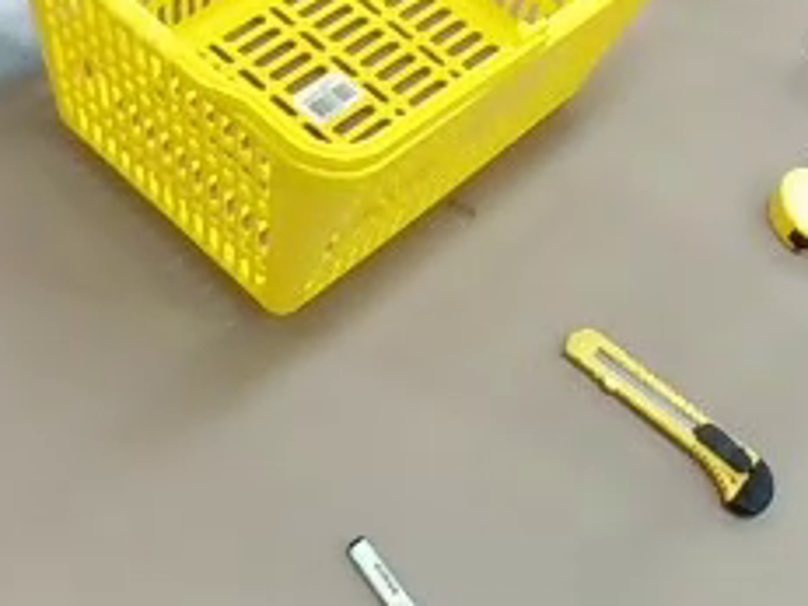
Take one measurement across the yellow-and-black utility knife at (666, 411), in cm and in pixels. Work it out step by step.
Actual size ≈ 14.6 cm
Edge pixels: (580, 331), (767, 505)
Size in pixels = √((767 - 580)² + (505 - 331)²) = 255 px
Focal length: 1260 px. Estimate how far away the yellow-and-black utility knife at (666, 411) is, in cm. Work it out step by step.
Depth = focal length × actual size / size in pixels = 1260 × 14.6 / 255 = 72.1 cm
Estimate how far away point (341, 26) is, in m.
0.78
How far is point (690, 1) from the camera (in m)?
0.86
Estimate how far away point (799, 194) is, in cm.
76.4
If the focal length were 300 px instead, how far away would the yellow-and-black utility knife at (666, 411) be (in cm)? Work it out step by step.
Depth = focal length × actual size / size in pixels = 300 × 14.6 / 255 = 17.2 cm
